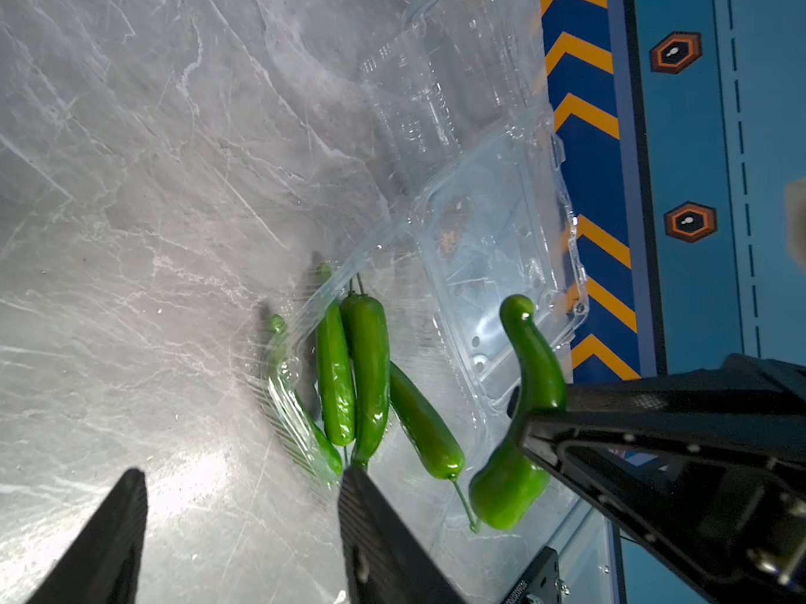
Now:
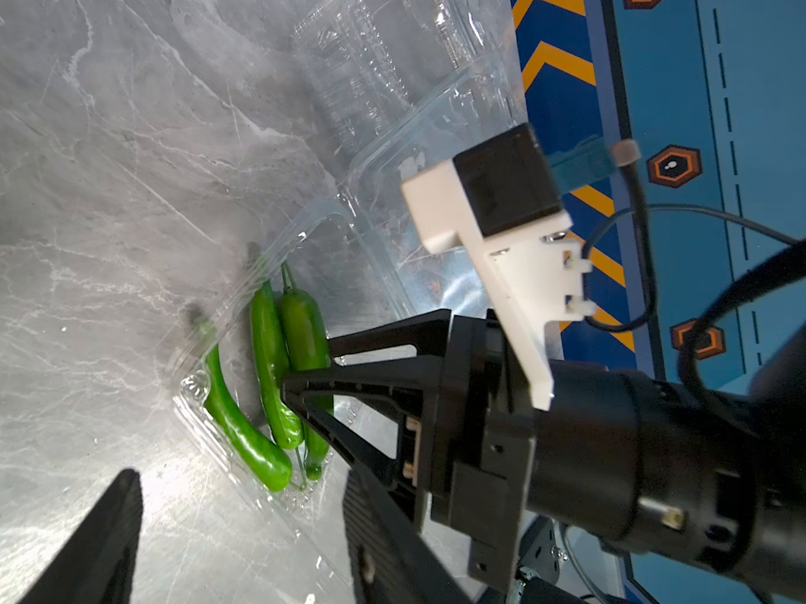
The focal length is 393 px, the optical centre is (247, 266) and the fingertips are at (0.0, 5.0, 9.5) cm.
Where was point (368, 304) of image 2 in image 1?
[408, 320]
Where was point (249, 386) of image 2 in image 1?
[306, 384]
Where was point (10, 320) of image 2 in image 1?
[118, 298]
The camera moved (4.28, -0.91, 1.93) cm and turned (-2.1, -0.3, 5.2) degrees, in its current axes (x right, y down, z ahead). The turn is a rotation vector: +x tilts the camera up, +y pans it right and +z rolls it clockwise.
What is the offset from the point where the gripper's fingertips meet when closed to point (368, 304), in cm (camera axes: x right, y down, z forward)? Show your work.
Match in image 1: (408, 320)
Lens distortion: small
Corrected for the turn = (408, 320) rotated by (2.1, 0.3, -5.2) degrees = (413, 291)
Shift in x = 413 − 368 = 45 px
Pixels from centre = 413 − 247 = 166 px
Depth = (focal length × move right − pixels from centre × move ahead) / shift = (393 × 4.28 − 166 × 1.93) / 45 = (1682.04 − 320.38) / 45 = 1361.66 / 45 = 30.3 cm
Right of the camera ≈ 9.3 cm
Down from the camera ≈ 2.7 cm
Offset = (right, down, depth) − fingertips = (9.3, 2.7, 30.3) − (0.0, 5.0, 9.5) = (9.3, -2.3, 20.8) cm
If I closed now, would that point be between the fingertips? no
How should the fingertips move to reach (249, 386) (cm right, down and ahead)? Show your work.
Match in image 1: (306, 384)
Lens distortion: small
Corrected for the turn = (306, 384) rotated by (2.1, 0.3, -5.2) degrees = (317, 363)
Shift in x = 317 − 249 = 68 px
Pixels from centre = 317 − 247 = 70 px
Depth = (focal length × move right − pixels from centre × move ahead) / shift = (393 × 4.28 − 70 × 1.93) / 68 = (1682.04 − 135.1) / 68 = 1546.94 / 68 = 22.7 cm
Right of the camera ≈ 0.1 cm
Down from the camera ≈ 6.5 cm
Offset = (right, down, depth) − fingertips = (0.1, 6.5, 22.7) − (0.0, 5.0, 9.5) = (0.1, 1.5, 13.2) cm
If I closed now, would that point be between the fingertips? no
